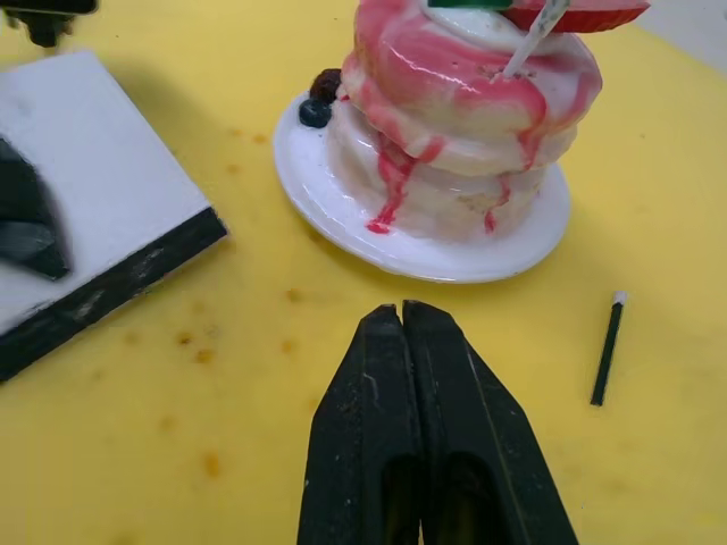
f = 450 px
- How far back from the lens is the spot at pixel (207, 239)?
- approximately 14.3cm
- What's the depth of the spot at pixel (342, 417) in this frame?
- approximately 6.4cm
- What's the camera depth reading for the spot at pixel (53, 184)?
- approximately 13.0cm
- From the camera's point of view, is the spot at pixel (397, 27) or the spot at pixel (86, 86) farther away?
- the spot at pixel (86, 86)
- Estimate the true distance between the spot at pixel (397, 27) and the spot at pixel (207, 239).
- approximately 8.6cm
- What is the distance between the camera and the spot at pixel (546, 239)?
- approximately 16.6cm
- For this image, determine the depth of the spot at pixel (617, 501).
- approximately 12.5cm
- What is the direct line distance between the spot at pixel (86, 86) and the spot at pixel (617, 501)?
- approximately 21.4cm
